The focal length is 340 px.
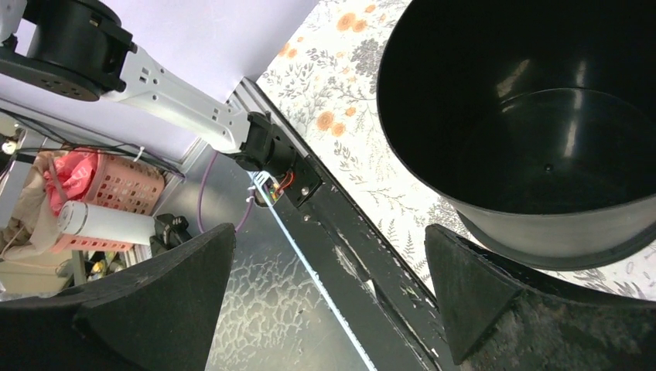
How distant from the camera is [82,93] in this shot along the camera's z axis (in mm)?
343

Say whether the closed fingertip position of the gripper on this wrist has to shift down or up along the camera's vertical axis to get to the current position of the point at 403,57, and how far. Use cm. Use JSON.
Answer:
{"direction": "up", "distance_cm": 13.2}

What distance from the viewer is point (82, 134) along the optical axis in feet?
2.29

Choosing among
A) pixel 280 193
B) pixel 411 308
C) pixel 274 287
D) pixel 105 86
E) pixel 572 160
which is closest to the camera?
pixel 105 86

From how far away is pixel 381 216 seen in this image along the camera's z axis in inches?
20.24

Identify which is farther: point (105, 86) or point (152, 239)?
point (152, 239)

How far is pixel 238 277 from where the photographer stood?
0.65 metres

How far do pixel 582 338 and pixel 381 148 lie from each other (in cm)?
50.2

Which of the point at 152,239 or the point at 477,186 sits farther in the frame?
the point at 152,239

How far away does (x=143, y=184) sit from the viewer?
2.773 feet

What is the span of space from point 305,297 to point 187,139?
1.801ft

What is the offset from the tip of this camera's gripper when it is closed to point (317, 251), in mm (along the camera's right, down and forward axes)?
(-22, 86, 410)

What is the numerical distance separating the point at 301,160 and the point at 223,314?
1.096 ft

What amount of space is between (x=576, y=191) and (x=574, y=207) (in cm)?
1.9

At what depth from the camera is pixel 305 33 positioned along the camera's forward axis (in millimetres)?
741

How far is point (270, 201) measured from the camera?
0.66m

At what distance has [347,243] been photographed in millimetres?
535

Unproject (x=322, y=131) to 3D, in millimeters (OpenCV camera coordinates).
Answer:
(-17, -109, 631)

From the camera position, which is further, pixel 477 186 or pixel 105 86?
pixel 477 186

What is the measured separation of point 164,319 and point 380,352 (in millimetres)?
428

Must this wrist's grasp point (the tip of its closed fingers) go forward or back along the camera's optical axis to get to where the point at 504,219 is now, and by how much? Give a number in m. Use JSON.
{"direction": "forward", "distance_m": 0.049}

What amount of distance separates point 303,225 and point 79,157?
55.4 centimetres

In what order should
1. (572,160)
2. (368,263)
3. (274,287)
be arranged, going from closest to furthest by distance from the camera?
1. (572,160)
2. (368,263)
3. (274,287)

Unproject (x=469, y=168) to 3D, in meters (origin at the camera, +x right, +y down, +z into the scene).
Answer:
(0.184, -0.028, 0.442)

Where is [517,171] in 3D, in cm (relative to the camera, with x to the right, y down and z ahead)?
(23.3, -2.2, 41.5)

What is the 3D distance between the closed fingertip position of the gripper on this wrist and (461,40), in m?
0.28

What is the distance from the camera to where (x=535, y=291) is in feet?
0.24
